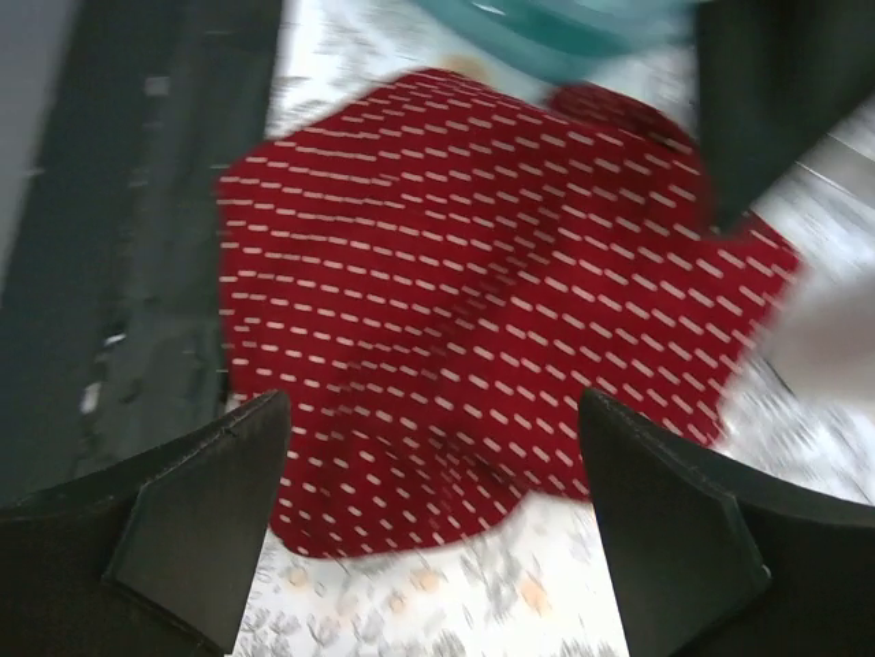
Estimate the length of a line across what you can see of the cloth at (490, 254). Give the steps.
Actual span: about 25.5 cm
Edges: (431, 70), (568, 496)
Apparent span = sqrt((568 - 431)^2 + (496 - 70)^2) = 447 px
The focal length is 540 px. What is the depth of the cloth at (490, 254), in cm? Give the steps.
Depth = focal length * actual span / apparent span = 540 * 25.5 / 447 = 30.8 cm
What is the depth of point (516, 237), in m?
0.288
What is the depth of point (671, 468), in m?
0.091
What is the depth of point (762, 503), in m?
0.073
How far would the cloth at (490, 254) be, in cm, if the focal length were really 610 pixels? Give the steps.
Depth = focal length * actual span / apparent span = 610 * 25.5 / 447 = 34.8 cm
